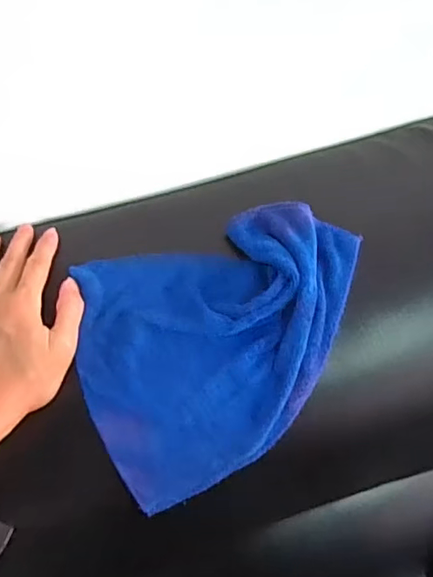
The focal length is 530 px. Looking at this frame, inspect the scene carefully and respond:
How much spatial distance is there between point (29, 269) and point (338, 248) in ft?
0.796

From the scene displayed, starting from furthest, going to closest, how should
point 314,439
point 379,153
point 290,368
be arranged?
point 314,439 > point 379,153 > point 290,368

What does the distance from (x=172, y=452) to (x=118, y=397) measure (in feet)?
0.189

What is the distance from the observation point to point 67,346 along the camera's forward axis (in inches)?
15.70

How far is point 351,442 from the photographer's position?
0.626 metres

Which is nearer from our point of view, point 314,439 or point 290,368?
point 290,368

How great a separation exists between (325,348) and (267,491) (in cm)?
34.3

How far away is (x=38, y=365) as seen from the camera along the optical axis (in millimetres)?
385

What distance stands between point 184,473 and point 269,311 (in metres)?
0.137

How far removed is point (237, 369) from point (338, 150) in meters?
0.256

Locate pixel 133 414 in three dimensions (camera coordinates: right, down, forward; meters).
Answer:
(-0.059, 0.091, 0.401)

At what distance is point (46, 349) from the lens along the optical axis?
0.387 m

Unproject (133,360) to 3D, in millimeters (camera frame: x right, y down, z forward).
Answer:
(-60, 52, 403)

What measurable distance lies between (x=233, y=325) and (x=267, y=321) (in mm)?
25

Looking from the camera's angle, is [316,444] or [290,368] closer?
[290,368]

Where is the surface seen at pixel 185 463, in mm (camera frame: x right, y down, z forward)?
(-22, 129, 410)

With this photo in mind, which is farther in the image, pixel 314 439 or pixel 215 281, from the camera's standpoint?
pixel 314 439

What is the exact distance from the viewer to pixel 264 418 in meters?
0.393

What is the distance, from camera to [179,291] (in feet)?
1.370

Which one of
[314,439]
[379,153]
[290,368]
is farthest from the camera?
[314,439]

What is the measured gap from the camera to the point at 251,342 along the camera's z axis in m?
0.394

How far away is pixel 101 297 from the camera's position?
0.424 m

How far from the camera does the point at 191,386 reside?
0.399 m
